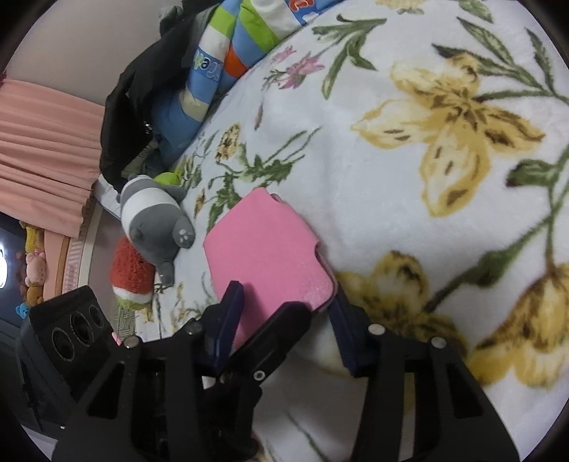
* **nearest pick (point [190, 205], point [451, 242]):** point [451, 242]
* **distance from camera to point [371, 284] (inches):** 4.3
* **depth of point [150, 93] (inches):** 12.7
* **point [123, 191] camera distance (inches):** 14.2
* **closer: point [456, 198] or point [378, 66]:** point [456, 198]
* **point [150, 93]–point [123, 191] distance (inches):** 8.4
